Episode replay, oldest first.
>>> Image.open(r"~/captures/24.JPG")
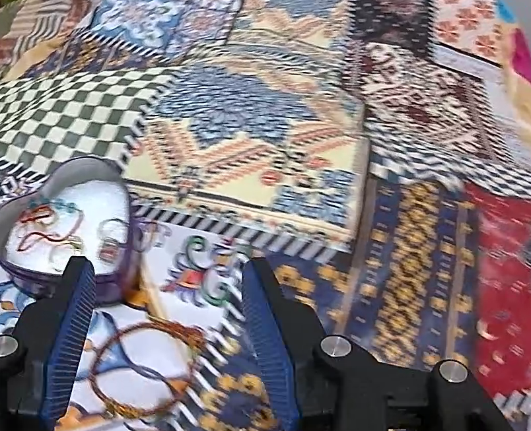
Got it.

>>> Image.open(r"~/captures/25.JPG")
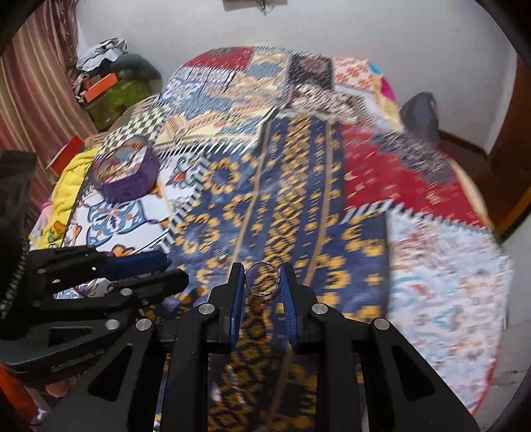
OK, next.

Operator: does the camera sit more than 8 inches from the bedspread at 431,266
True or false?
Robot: false
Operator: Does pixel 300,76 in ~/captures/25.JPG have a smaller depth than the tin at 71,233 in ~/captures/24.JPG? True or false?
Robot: false
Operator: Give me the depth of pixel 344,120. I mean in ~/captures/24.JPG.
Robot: roughly 14.3 inches
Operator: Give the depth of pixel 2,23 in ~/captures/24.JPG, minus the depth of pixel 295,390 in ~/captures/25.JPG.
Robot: 31.2 inches
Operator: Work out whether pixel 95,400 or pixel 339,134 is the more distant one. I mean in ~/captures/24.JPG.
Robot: pixel 339,134
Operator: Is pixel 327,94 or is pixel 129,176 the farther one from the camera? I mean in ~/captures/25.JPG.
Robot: pixel 327,94
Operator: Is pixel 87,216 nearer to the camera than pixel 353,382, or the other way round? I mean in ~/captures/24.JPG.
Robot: pixel 353,382
